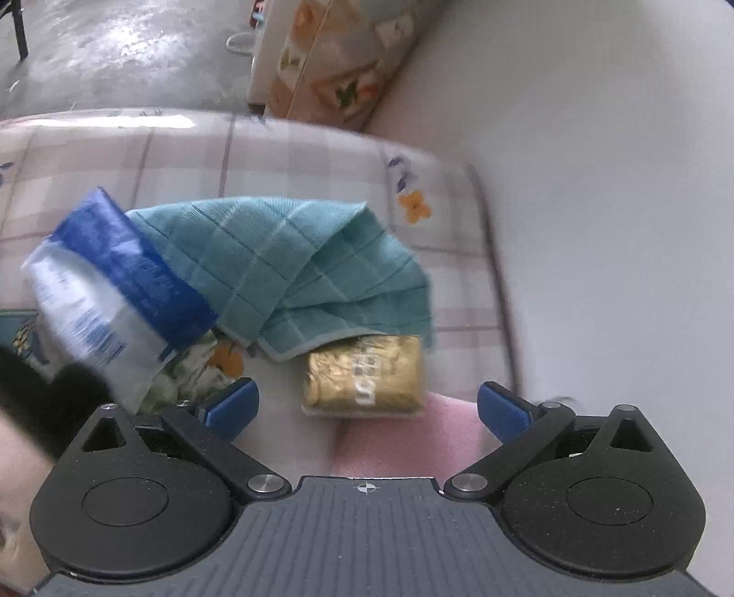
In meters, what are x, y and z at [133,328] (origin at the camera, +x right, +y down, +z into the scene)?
(-0.116, 0.012, 0.141)

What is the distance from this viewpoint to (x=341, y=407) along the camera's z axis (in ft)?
0.64

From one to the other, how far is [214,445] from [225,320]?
0.468 feet

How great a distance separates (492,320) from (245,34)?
113.3 centimetres

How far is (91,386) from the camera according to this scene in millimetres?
121

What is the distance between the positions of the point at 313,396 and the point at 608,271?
0.24 meters

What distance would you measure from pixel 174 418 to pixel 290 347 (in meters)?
0.13

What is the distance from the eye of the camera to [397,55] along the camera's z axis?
43.0 centimetres

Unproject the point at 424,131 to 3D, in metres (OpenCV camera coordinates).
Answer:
(0.082, -0.250, 0.456)

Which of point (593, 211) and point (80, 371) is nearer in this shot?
point (80, 371)

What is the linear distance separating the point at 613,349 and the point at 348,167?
267 millimetres

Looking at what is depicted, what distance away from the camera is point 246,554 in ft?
0.12

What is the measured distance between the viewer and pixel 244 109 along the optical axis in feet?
2.43

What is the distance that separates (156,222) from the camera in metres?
0.18

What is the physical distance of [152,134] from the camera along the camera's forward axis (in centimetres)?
21.8

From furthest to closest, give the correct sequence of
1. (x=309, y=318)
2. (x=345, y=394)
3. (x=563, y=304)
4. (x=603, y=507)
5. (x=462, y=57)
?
(x=462, y=57) → (x=563, y=304) → (x=309, y=318) → (x=345, y=394) → (x=603, y=507)

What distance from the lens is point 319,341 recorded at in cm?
20.9

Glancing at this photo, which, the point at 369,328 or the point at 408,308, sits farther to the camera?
the point at 408,308

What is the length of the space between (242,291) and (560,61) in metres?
0.35

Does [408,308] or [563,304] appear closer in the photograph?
[408,308]

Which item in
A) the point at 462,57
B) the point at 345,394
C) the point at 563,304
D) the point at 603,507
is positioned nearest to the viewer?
the point at 603,507

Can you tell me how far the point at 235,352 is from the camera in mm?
212

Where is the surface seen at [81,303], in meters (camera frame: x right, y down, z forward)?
(-0.144, 0.000, 0.129)
